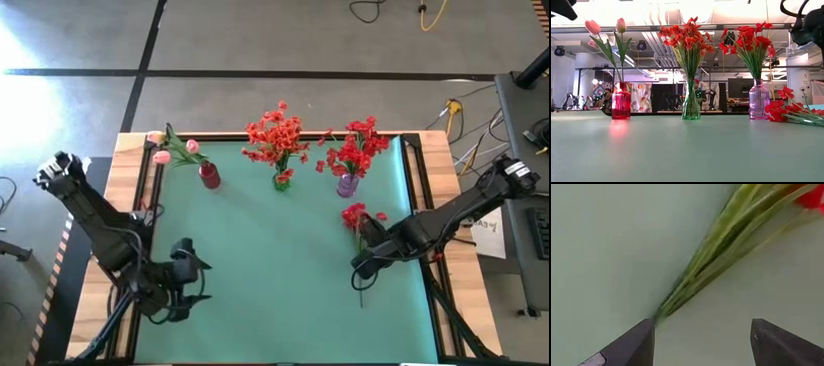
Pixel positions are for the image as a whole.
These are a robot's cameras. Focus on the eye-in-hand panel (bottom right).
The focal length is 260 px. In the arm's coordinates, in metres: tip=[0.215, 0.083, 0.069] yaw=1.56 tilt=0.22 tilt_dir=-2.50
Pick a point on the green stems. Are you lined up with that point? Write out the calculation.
Green stems: at (710, 266)
Going straight down, the gripper lands at: (714, 294)
Gap right in the picture ~ -0.003 m
Gap up in the picture ~ 0.021 m
Picture right, in the arm's axes = (cos(yaw), sin(yaw)) = (cos(1.56), sin(1.56)) = (0.011, 1.000)
Picture up, in the arm's axes = (-sin(yaw), cos(yaw)) = (-1.000, 0.011)
Move = gap right * picture right + gap up * picture up = -0.003 * (0.011, 1.000) + 0.021 * (-1.000, 0.011) = (-0.021, -0.003) m
New position = tip + move = (0.215, 0.083) + (-0.021, -0.003) = (0.194, 0.080) m
Distance to move = sqrt((-0.021)**2 + (-0.003)**2) = 0.021 m
Lined up (within 0.02 m)? 0.021 >= 0.02, so no
